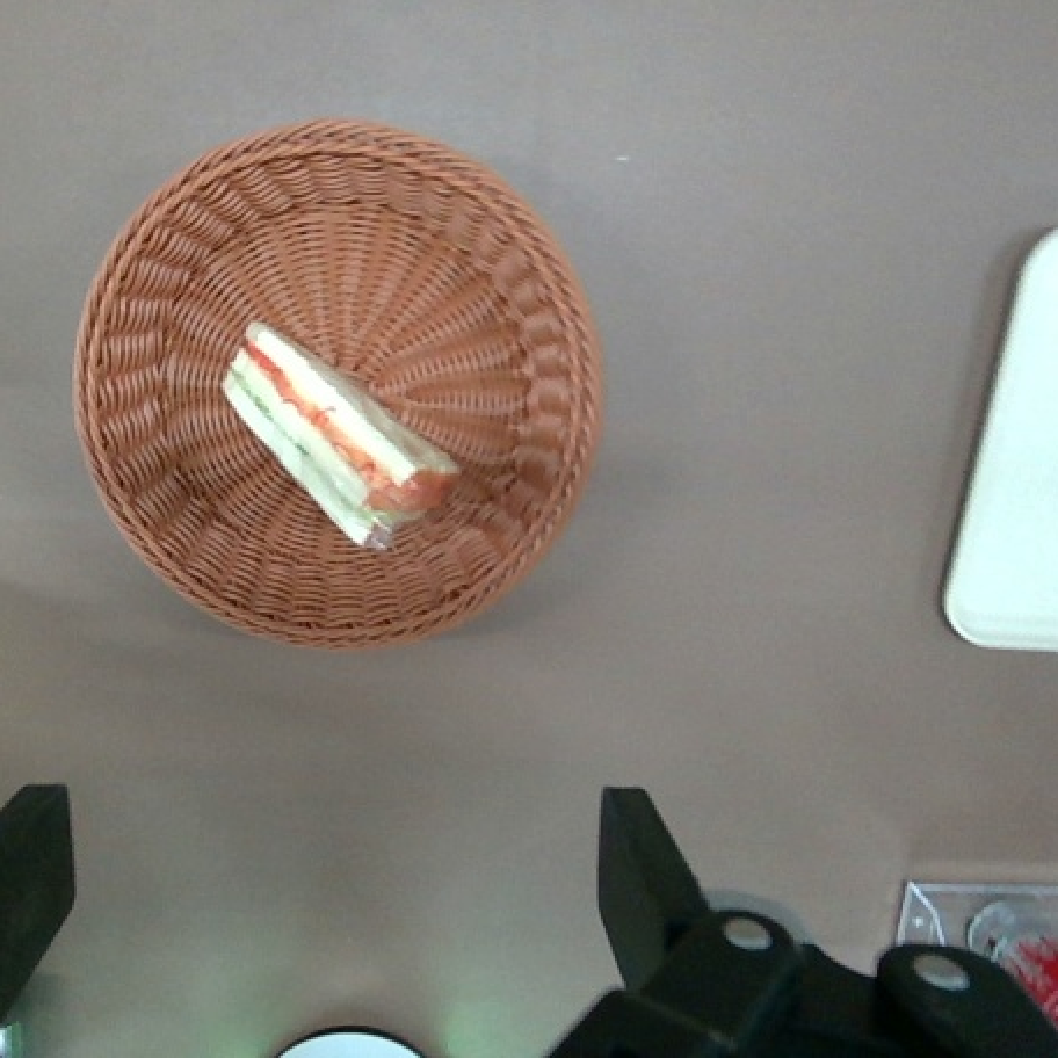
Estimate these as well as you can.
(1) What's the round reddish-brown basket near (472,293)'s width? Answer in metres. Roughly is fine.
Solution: 0.29 metres.
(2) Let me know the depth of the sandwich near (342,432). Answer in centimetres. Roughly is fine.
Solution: 46 centimetres.
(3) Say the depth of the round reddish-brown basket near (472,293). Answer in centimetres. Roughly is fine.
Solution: 53 centimetres.
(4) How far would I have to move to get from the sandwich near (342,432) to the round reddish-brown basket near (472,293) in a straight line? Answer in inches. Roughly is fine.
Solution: 5 inches.
